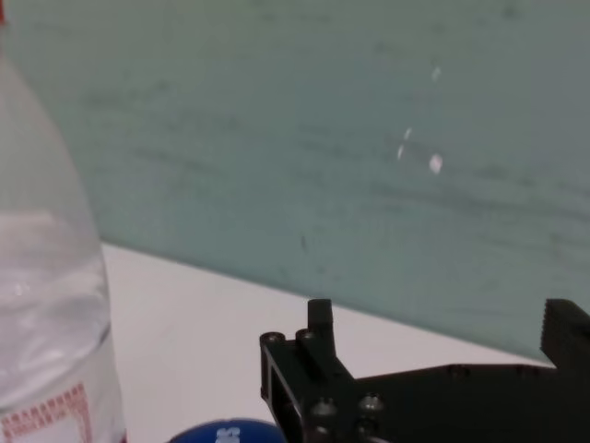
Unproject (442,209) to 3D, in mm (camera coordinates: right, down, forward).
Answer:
(95, -14, 384)

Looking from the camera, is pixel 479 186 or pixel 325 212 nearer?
pixel 479 186

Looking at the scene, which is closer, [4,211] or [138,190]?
[4,211]

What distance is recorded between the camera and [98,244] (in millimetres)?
162

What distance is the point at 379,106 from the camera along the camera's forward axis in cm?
38.6

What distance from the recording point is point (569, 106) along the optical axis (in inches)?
12.80

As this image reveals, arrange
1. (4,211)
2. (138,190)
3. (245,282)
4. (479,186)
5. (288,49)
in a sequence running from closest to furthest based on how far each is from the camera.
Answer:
(4,211) → (479,186) → (288,49) → (245,282) → (138,190)

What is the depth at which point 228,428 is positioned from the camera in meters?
0.252

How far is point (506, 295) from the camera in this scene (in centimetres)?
37.9

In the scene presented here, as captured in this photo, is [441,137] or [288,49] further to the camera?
[288,49]

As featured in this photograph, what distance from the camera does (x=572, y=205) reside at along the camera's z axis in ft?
1.116

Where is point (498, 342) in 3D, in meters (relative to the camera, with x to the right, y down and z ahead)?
(0.136, 0.079, 0.393)

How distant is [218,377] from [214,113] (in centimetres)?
21.8

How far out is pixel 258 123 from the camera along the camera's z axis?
443 millimetres

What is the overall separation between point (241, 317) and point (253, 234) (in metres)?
0.080

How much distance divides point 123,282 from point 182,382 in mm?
171

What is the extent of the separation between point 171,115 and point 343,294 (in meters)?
0.216

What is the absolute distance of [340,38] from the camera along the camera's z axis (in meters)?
0.386

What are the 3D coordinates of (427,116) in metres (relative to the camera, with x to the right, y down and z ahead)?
(0.082, -0.074, 0.370)

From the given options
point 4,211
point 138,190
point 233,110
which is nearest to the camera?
point 4,211

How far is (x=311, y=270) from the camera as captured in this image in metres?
0.460

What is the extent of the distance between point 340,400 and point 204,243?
16.52 inches

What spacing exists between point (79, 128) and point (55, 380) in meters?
0.468
